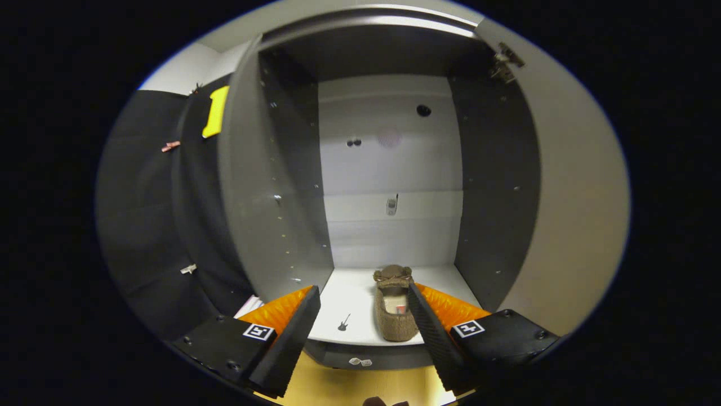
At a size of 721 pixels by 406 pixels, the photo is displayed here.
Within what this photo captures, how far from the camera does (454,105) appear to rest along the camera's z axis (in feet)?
1.15

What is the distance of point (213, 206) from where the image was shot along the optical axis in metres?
0.55

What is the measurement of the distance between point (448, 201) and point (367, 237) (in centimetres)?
21.6

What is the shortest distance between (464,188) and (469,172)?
5.2 cm

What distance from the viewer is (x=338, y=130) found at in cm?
40.0

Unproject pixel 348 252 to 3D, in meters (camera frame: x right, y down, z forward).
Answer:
(-0.040, 0.120, 0.450)

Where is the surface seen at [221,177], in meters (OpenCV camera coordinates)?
(-0.148, -0.039, 0.146)

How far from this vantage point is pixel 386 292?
0.31 metres

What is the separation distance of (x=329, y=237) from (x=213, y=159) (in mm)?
599

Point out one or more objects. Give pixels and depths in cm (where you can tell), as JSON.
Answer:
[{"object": "cabinet door", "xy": [568, 214]}, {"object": "open shoe cabinet", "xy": [388, 170], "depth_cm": 40.6}, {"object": "hinge", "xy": [504, 61]}]

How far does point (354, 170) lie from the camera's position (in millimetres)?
414

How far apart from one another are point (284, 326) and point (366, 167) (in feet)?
1.26

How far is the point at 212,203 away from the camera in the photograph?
547 millimetres

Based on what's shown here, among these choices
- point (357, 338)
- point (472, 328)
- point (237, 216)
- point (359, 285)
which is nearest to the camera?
point (472, 328)

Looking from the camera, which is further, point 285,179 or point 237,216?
point 285,179

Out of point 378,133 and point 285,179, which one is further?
point 378,133

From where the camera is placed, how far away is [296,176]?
301 millimetres

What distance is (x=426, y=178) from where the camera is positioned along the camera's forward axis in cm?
39.9
